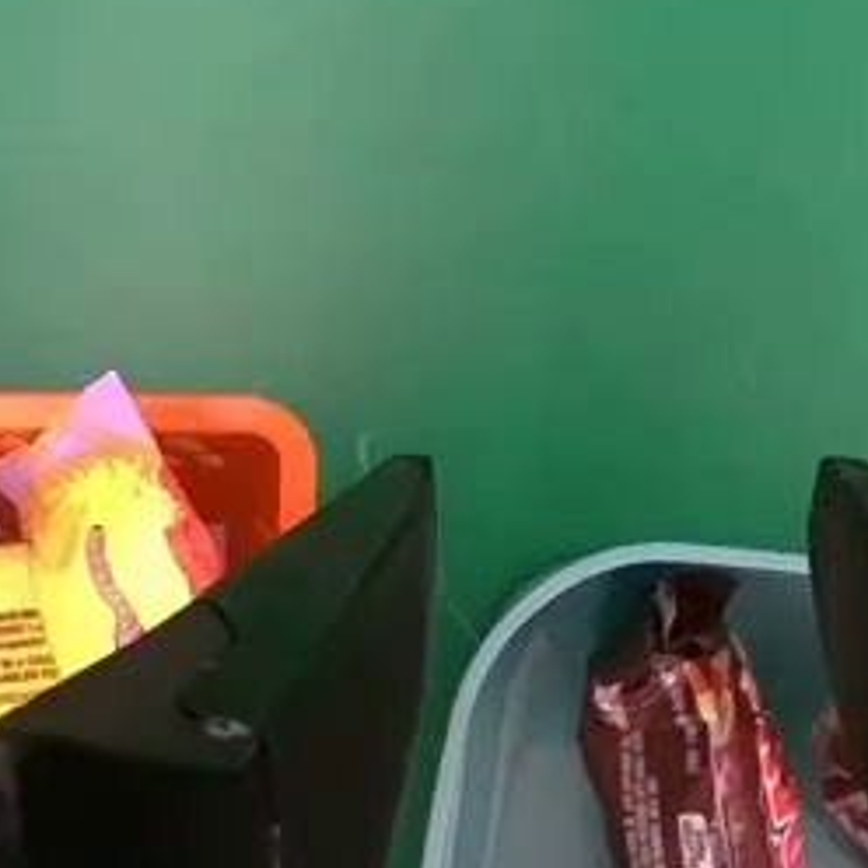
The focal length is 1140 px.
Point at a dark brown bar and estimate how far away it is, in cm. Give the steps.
Position in the image: (691, 764)
Edge pixels: (601, 791), (779, 740)
Apparent span = sqrt((779 - 601)**2 + (791 - 740)**2) = 185 px
True span ~ 3.0 cm
Distance from the camera = focal length * true span / apparent span = 1140 * 3.0 / 185 = 18.5 cm
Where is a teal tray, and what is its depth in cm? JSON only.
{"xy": [530, 719], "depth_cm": 20.2}
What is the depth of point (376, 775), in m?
0.08
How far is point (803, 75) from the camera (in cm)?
22.6
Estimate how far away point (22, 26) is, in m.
0.21
